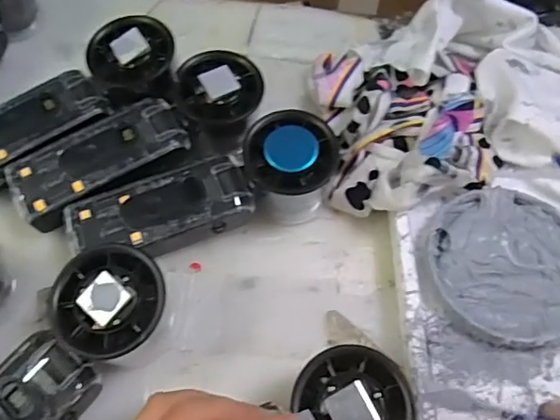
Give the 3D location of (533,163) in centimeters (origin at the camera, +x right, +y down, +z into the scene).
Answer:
(17.2, -3.2, 37.5)

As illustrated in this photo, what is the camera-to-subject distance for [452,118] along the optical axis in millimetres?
341

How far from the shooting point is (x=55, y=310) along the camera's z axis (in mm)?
292

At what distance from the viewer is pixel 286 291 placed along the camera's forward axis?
0.35m

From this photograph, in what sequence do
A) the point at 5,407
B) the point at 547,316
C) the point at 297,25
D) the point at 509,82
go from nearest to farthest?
the point at 5,407 → the point at 547,316 → the point at 509,82 → the point at 297,25

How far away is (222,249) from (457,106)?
178 mm

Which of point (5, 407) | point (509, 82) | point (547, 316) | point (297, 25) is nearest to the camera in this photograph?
point (5, 407)

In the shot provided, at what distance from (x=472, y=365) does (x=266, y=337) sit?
0.12 m

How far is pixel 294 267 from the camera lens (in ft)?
1.19

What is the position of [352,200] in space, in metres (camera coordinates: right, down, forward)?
(0.048, -0.007, 0.367)

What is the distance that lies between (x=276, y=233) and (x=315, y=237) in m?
0.03

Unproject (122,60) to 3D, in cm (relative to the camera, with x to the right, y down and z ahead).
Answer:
(-10.4, -9.8, 36.0)

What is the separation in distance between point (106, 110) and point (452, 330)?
0.859 feet

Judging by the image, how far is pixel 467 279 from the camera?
0.34 meters

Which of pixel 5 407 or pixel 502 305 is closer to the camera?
pixel 5 407

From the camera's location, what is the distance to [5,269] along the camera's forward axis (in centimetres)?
34.3

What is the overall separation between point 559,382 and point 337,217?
16.3 centimetres

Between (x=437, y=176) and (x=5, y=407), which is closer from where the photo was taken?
(x=5, y=407)

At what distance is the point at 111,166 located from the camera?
1.142 feet

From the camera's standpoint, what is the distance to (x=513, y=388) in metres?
0.32

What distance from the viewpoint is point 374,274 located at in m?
0.36

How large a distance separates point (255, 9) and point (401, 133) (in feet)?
0.59

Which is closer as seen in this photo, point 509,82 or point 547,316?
point 547,316
